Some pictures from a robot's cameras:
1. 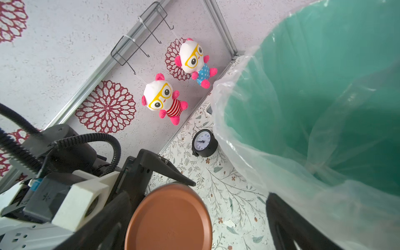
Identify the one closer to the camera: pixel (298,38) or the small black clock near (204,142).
pixel (298,38)
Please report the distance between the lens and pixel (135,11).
approx. 19.7in
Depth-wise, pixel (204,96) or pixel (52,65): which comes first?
pixel (52,65)
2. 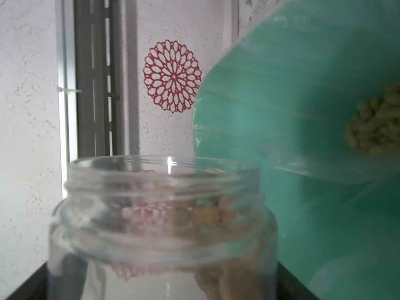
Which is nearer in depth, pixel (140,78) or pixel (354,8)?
pixel (354,8)
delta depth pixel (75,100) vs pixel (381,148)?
approx. 1.6in
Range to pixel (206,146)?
approx. 9.2in
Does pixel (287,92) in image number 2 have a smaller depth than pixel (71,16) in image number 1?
yes
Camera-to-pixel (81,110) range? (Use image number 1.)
approx. 20.6in
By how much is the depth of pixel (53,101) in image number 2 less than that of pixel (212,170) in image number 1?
5.6in
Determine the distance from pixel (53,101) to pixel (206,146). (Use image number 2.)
approx. 12.3in
